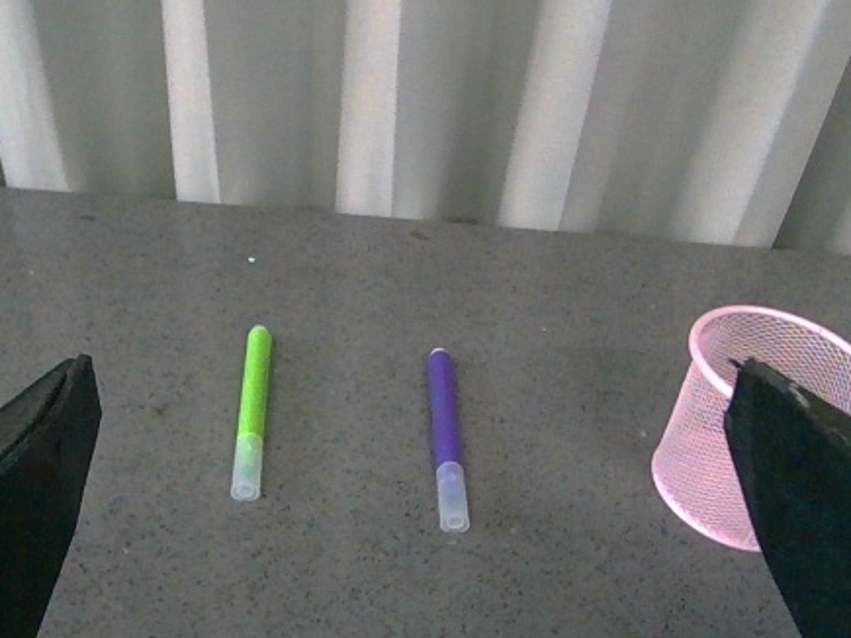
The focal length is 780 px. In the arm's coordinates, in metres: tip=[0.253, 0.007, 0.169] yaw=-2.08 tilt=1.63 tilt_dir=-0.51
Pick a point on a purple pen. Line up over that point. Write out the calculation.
Purple pen: at (448, 437)
Spot straight below the gripper: below the image
Offset right in the image ~ 0.067 m
Offset up in the image ~ 0.274 m
Image right, in the arm's axes = (cos(yaw), sin(yaw)) = (cos(-2.08), sin(-2.08)) = (-0.487, -0.873)
Image up, in the arm's axes = (-sin(yaw), cos(yaw)) = (0.873, -0.487)
Move = offset right * image right + offset up * image up = 0.067 * (-0.487, -0.873) + 0.274 * (0.873, -0.487) = (0.207, -0.192) m
Goal = tip + move = (0.253, 0.007) + (0.207, -0.192) = (0.460, -0.185) m
Length of the move = sqrt(0.207**2 + (-0.192)**2) = 0.282 m
Lined up before the move (within 0.02 m)? 0.282 >= 0.02, so no
